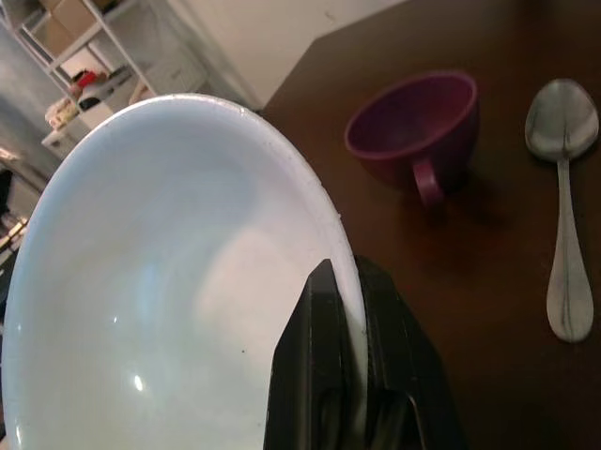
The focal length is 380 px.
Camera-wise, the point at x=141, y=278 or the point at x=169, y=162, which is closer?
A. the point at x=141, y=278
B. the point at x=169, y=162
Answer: B. the point at x=169, y=162
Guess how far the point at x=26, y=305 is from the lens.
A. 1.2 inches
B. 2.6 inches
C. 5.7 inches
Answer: C. 5.7 inches
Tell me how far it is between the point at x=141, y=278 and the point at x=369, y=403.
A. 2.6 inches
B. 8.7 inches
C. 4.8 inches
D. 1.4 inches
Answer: C. 4.8 inches
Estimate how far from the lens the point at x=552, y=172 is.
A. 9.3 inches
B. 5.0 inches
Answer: A. 9.3 inches
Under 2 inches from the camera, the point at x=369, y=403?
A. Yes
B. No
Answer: B. No
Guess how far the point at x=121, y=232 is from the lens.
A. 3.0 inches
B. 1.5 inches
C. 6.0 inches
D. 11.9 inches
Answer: C. 6.0 inches
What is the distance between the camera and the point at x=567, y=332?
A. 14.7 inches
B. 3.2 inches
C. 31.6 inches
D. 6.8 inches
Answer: D. 6.8 inches
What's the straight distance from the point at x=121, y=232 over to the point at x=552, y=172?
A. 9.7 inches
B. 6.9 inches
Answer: A. 9.7 inches
